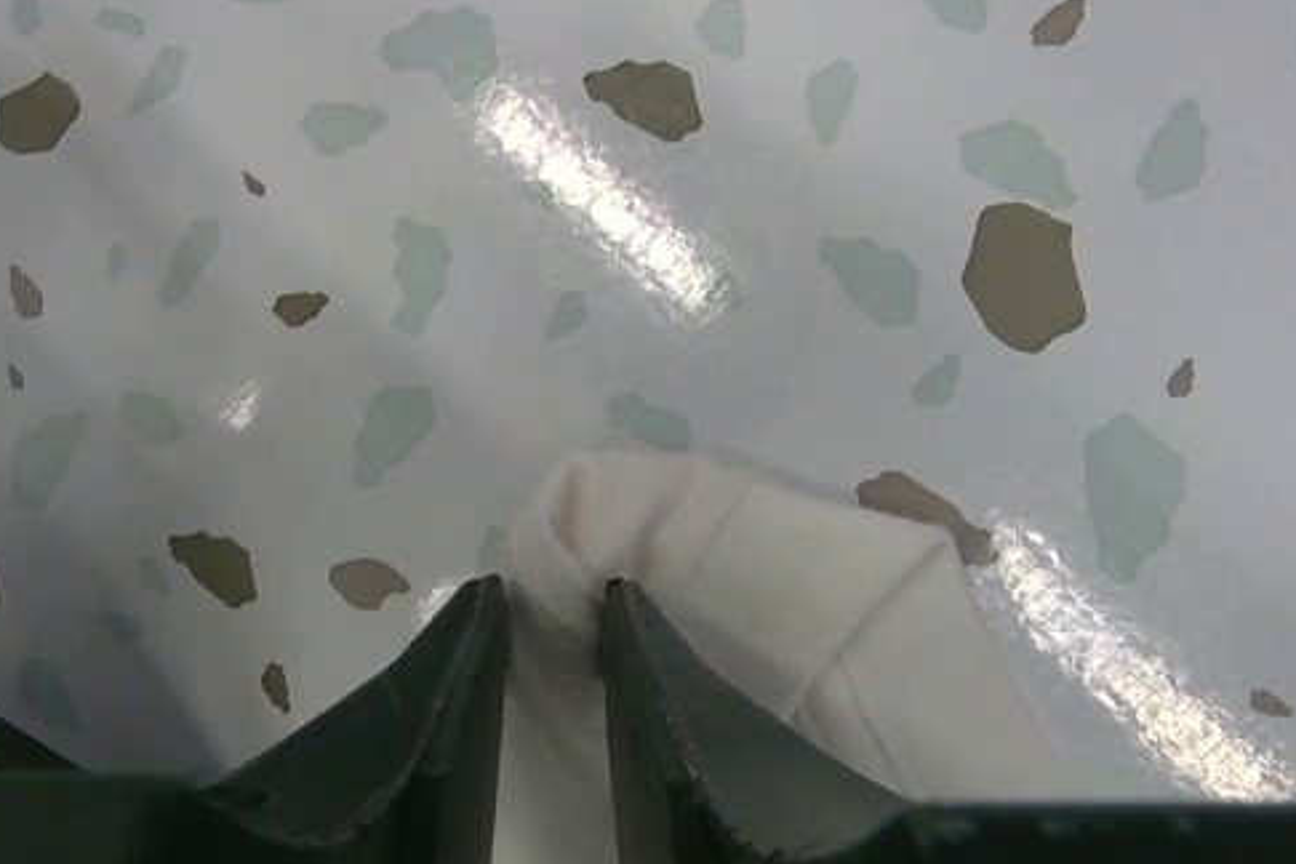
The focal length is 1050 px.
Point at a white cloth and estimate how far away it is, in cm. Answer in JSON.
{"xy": [838, 614], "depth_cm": 15.2}
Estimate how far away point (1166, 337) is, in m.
0.142
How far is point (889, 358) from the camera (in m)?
0.152
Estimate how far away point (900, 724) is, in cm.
15.1
